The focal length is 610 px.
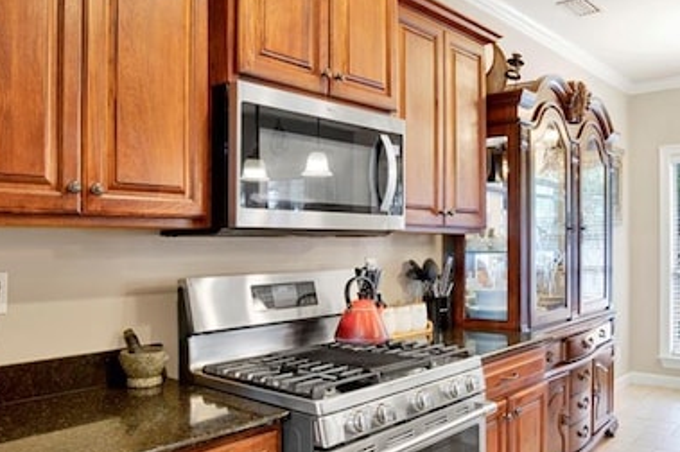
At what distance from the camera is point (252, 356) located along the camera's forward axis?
2150mm

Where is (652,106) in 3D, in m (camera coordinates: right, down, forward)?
(2.94, -1.12, 5.54)

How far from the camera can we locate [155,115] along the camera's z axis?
69.1 inches

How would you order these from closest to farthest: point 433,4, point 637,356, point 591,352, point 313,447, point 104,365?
point 313,447 < point 104,365 < point 433,4 < point 591,352 < point 637,356

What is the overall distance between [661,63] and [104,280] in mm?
4894

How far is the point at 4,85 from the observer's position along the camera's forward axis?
150 cm

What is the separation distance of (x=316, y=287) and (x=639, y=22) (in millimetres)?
3188

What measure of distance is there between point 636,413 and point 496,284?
2378 millimetres

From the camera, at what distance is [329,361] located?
2.05m

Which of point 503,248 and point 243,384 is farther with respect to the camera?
point 503,248

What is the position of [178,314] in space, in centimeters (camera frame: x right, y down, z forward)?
(-55, 30, 209)

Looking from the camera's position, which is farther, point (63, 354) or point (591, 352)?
point (591, 352)

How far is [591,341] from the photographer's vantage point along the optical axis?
11.5 ft

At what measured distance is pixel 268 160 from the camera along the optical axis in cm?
192

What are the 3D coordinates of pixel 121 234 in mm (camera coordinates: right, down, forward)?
(-691, 28, 1972)

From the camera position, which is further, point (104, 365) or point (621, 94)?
point (621, 94)

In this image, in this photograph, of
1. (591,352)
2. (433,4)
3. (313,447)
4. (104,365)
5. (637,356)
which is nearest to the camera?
(313,447)

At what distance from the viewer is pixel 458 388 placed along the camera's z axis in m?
2.02

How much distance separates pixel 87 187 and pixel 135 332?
1.92ft

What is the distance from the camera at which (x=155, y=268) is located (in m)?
2.06

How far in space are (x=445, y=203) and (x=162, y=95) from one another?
4.75 feet

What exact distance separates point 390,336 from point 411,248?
2.24 ft

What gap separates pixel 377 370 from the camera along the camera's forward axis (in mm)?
1900
